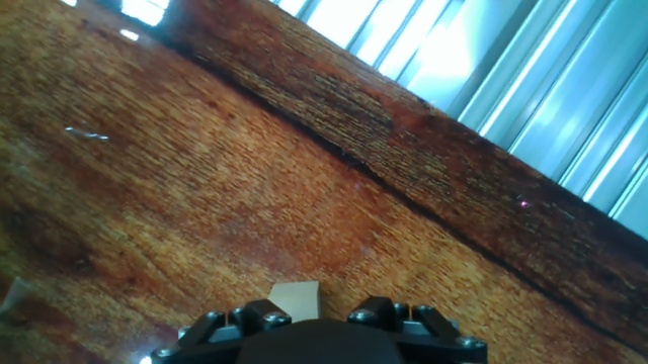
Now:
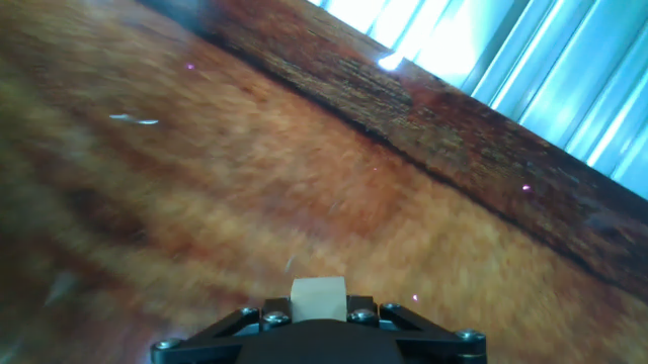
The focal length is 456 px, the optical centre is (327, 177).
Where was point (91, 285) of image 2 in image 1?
[27, 316]
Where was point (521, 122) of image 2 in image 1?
[512, 151]
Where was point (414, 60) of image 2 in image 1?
[397, 79]
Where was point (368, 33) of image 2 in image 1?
[348, 49]
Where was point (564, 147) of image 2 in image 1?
[558, 180]
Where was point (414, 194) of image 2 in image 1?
[391, 226]
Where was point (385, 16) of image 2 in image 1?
[368, 29]
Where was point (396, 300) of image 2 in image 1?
hidden
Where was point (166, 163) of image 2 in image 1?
[119, 182]
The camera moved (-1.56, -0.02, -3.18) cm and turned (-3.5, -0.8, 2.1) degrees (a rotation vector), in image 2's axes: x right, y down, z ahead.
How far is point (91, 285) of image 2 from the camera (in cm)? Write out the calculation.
Same point in image 1: (27, 316)
Lens distortion: small
Without the rotation = (27, 316) rotated by (3.5, 0.8, -2.1) degrees = (46, 295)
Disparity in x = 46 - 91 = -45 px
Pixels from centre = 46 - 327 = -281 px
Depth = (focal length * move right - pixels from centre * move ahead) / disparity = (456 * (-1.56) - (-281) * (-3.18)) / (-45) = (-711.36 - 893.58) / (-45) = -1604.94 / (-45) = 35.7 cm
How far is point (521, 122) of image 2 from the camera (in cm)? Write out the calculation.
Same point in image 1: (512, 151)
Lens distortion: small
Without the rotation = (512, 151) rotated by (3.5, 0.8, -2.1) degrees = (519, 116)
Disparity in y = 116 - 122 = -6 px, too small to triangulate
Depth: about 33.2 cm
